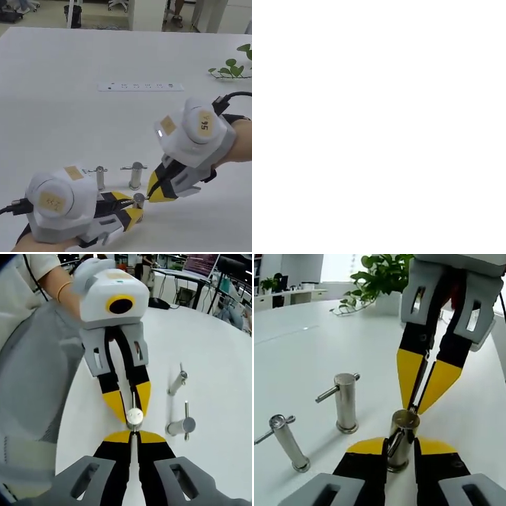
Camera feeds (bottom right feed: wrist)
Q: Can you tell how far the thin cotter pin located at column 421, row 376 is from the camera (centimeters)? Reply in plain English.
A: The camera sees the thin cotter pin located at column 421, row 376 at a depth of 12 cm.
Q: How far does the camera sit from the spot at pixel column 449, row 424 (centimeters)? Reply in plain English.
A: Along the camera's viewing axis, the spot at pixel column 449, row 424 is 19 cm out.
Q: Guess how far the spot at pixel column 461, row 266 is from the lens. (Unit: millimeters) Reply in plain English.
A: In camera coordinates, the spot at pixel column 461, row 266 has a depth of 91 mm.
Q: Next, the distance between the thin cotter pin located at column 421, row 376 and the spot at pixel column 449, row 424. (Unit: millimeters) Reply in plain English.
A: The vector from the thin cotter pin located at column 421, row 376 to the spot at pixel column 449, row 424 has a length of 107 mm.
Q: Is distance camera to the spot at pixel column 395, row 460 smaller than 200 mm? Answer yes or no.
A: yes
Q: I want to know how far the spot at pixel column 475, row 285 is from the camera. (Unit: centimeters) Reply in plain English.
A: Seen from the camera, the spot at pixel column 475, row 285 lies at a depth of 9 cm.
